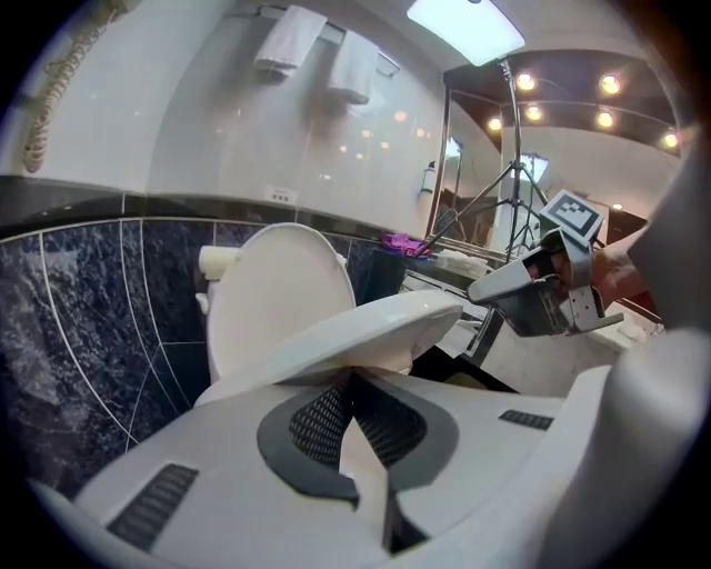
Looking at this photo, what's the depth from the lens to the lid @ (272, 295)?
roughly 34.0 cm
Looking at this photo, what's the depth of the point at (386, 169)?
roughly 61.2 cm
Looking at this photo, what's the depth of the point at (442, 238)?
roughly 86.1 cm
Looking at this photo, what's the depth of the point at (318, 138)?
roughly 44.3 cm
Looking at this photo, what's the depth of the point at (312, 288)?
roughly 39.1 cm
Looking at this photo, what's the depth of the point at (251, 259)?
roughly 30.5 cm
